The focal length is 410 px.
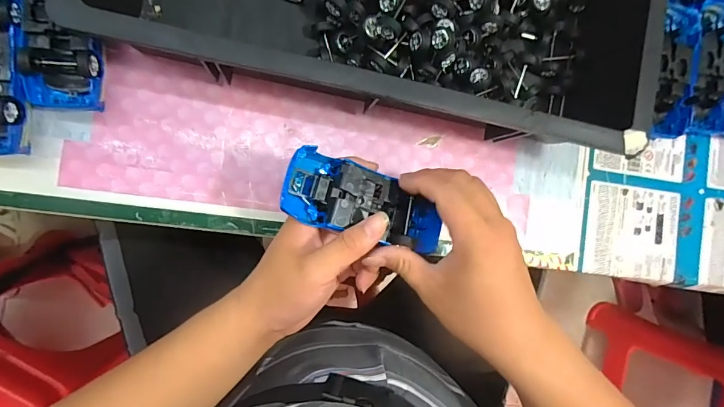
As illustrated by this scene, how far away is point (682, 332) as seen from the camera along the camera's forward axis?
1.10m

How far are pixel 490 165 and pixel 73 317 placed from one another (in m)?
1.20

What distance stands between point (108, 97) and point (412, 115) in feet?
0.90

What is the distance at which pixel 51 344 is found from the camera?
1.08 meters

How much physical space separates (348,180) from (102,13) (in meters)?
0.20

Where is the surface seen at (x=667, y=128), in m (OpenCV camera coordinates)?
(0.316, -0.078, 0.427)

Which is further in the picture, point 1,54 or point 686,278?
point 686,278

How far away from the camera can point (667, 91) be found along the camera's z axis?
42.0cm

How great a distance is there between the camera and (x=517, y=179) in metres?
0.42

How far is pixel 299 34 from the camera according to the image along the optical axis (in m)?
0.38

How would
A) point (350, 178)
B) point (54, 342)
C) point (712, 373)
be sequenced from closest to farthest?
point (350, 178) < point (712, 373) < point (54, 342)

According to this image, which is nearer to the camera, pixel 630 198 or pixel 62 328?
pixel 630 198

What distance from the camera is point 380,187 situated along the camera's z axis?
0.32 meters

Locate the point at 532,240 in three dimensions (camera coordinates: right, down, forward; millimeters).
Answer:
(175, 38, 423)

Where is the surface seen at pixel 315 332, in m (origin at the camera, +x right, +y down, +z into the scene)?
(-0.049, 0.135, 0.434)

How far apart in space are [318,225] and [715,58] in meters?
0.44

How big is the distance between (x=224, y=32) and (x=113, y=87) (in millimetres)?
110

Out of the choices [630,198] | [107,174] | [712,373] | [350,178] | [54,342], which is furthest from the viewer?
[54,342]

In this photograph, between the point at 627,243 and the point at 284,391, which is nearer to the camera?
the point at 284,391

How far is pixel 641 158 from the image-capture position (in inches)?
17.58

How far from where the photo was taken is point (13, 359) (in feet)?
1.81

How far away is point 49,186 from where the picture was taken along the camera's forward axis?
0.35 meters

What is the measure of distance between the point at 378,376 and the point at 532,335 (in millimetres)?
145
